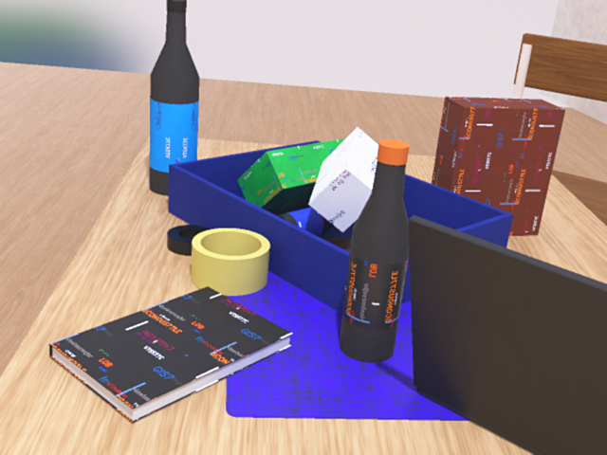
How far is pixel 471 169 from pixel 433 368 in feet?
1.53

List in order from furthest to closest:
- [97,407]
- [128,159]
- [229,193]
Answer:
[128,159] > [229,193] > [97,407]

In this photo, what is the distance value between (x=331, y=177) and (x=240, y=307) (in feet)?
0.76

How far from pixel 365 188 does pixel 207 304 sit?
10.15 inches

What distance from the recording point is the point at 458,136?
3.534 feet

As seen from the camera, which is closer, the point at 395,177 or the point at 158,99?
the point at 395,177

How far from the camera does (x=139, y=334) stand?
773mm

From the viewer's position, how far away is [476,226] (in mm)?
980

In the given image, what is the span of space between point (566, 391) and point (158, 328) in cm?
40.8

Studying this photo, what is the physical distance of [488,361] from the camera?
651mm

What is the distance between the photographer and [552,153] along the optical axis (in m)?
1.12

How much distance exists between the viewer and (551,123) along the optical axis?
1.10 metres

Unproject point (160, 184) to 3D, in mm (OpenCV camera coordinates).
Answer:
(-228, -69, 1196)

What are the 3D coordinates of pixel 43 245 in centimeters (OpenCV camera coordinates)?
(-89.2, 6.3, 256.3)

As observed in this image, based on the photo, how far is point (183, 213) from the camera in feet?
3.62

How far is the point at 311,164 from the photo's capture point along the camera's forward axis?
1.12 metres

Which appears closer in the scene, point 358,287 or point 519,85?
point 358,287
